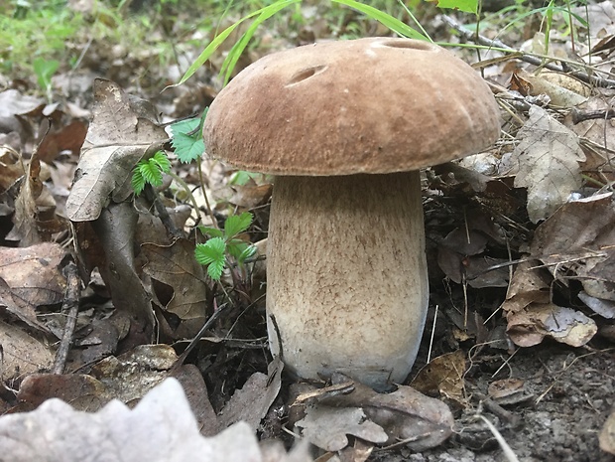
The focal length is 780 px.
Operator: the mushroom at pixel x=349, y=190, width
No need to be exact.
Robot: 11cm
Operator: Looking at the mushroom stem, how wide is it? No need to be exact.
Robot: 6cm
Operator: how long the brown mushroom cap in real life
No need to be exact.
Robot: 10cm
